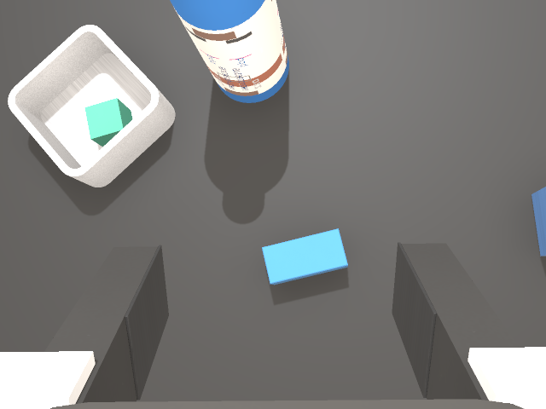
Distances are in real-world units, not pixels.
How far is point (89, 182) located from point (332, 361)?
0.773ft

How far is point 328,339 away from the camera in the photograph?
0.381 metres

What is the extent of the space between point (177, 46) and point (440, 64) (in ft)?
0.725

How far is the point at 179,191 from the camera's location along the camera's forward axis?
417 mm

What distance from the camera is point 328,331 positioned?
382mm

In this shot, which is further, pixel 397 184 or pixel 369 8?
pixel 369 8

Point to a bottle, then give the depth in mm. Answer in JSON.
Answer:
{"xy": [239, 44], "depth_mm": 329}

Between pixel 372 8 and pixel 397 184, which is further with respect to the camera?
pixel 372 8

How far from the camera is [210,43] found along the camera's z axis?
32.7 cm

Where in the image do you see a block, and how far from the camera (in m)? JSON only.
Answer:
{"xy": [304, 256], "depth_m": 0.370}

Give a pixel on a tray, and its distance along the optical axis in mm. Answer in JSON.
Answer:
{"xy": [80, 87], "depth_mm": 443}

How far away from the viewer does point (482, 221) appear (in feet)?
1.254

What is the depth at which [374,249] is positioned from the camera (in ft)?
1.275

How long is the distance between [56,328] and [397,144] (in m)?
0.308

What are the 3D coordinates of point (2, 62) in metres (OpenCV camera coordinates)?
(-0.245, -0.128, 0.461)

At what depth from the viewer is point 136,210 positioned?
0.419m

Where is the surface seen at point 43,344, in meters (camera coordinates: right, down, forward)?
(-0.183, 0.112, 0.409)

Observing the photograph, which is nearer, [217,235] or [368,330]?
[368,330]

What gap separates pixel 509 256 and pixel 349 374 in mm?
146

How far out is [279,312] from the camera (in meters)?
0.389
